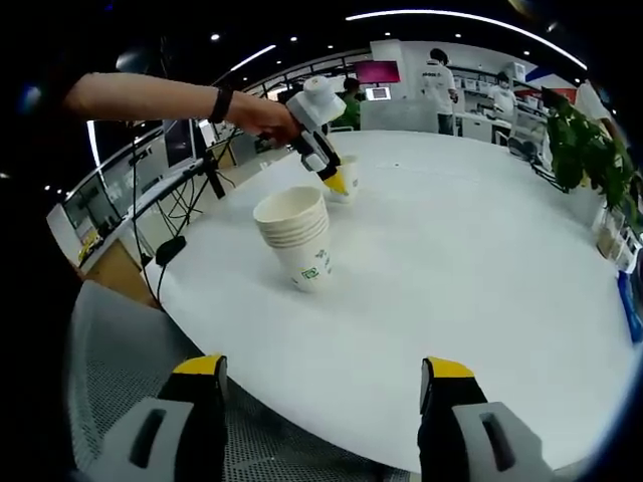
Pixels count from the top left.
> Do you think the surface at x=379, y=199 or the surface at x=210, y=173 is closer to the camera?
the surface at x=379, y=199
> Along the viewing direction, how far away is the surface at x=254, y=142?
397.8 cm
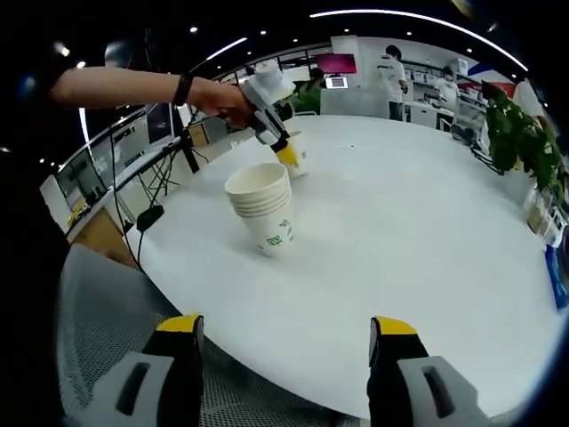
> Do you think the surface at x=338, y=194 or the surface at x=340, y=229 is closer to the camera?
the surface at x=340, y=229
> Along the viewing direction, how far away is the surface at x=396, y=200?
30.7 cm
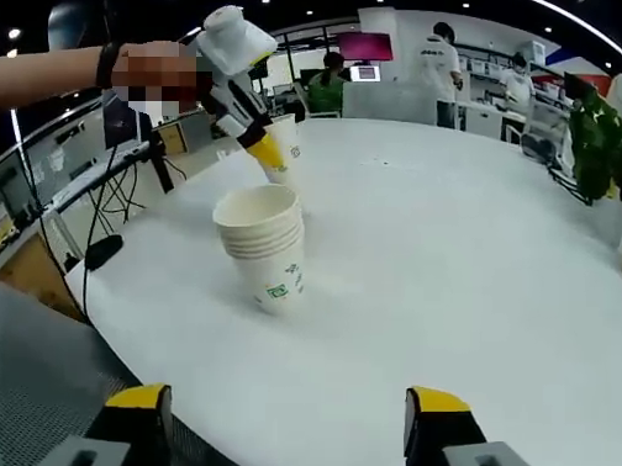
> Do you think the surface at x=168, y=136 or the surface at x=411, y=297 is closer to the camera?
the surface at x=411, y=297
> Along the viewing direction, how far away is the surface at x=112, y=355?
22.3 cm
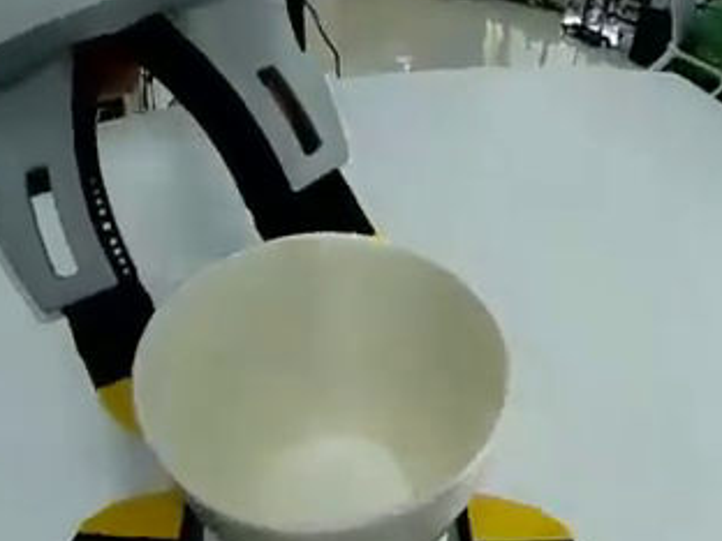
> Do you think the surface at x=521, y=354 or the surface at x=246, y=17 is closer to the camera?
the surface at x=246, y=17
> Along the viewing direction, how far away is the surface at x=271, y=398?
11.3 cm
